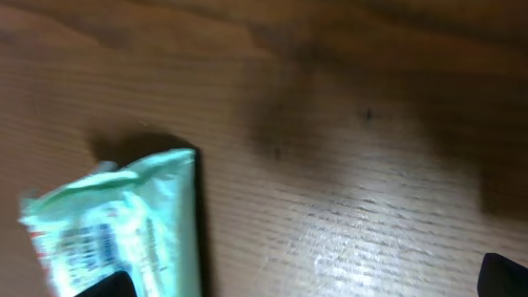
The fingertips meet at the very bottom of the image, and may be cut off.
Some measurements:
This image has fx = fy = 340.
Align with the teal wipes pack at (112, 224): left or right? left
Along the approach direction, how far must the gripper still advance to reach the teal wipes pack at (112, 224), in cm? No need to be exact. 4
